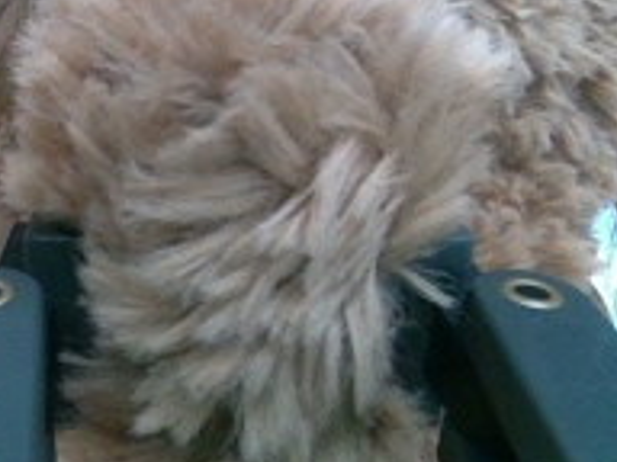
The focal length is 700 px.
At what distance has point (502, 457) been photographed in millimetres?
75

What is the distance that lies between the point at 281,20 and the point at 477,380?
0.043m

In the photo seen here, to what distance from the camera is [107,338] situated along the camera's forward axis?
0.252ft

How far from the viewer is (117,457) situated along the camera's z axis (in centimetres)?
8.0

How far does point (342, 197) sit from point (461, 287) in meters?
0.018

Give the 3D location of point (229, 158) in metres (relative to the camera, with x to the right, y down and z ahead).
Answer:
(-0.008, -0.008, 0.073)

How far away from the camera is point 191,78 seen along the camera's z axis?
0.242 ft

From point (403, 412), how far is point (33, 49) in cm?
5.9

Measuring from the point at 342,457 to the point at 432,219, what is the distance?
0.091 feet

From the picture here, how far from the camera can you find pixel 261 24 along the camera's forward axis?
76 mm

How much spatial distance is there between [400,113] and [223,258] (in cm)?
2.4

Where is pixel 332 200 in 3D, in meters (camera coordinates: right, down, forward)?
(0.002, -0.003, 0.072)

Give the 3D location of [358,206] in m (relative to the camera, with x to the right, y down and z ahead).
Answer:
(0.005, -0.003, 0.073)

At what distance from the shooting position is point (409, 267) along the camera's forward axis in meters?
0.079

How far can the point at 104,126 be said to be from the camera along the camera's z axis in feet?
0.241

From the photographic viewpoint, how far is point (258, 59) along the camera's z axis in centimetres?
7.4

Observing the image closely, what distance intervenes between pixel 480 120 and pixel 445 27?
1.1 cm

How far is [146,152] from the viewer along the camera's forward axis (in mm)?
73
